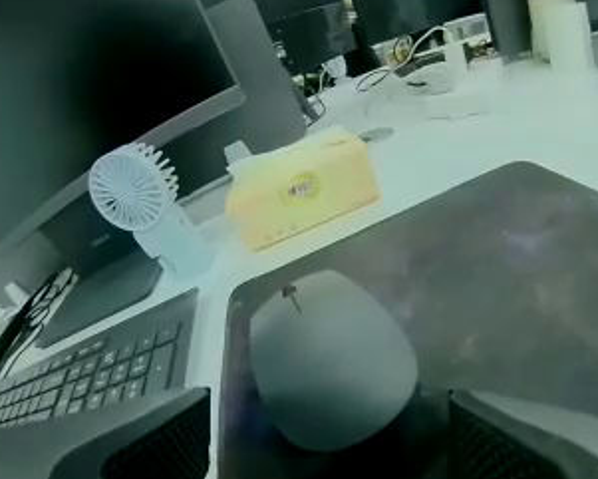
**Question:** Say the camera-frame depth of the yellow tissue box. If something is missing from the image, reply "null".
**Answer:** approx. 23.5 centimeters

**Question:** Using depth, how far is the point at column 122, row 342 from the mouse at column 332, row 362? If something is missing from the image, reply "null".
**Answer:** approx. 17.3 centimeters

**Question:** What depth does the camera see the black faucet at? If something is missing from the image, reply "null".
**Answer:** null

